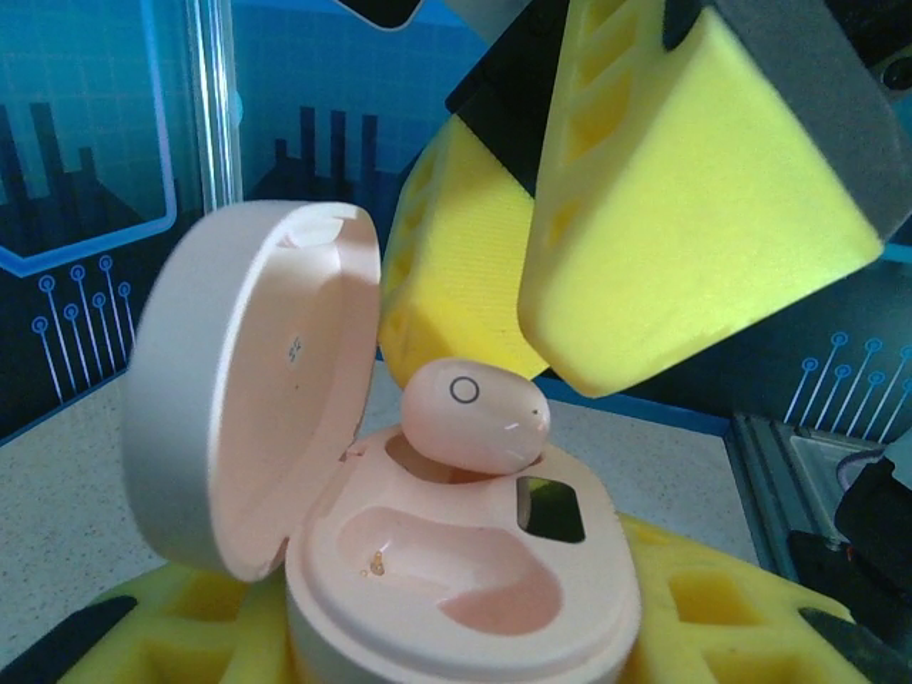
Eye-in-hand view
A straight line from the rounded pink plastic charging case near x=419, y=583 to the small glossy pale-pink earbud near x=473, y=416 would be 0.02 m long.
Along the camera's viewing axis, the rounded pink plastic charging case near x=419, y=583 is 0.07 m out.
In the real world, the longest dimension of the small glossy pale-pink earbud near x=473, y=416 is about 0.02 m.
